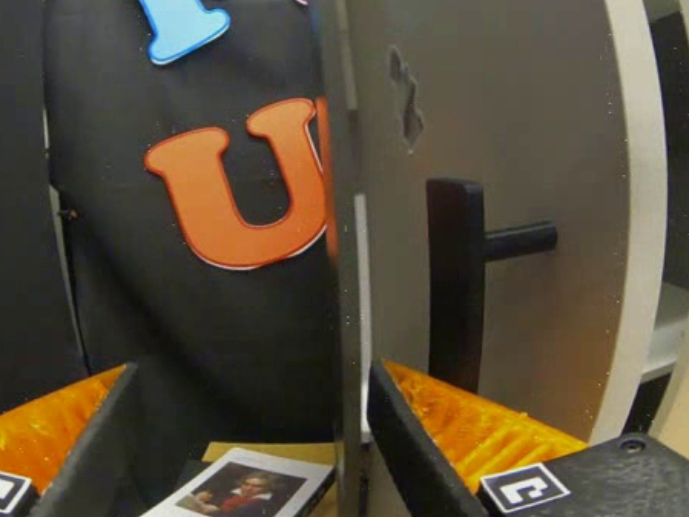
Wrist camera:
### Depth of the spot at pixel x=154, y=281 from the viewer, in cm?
Around 36.0 cm.

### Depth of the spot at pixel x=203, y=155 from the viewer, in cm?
Around 33.7 cm.

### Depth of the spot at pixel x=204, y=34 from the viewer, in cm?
Around 31.3 cm.

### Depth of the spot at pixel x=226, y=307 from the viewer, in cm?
Around 37.4 cm.

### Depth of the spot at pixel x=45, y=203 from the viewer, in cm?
Around 30.4 cm.

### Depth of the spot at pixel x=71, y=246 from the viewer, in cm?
Around 34.3 cm.

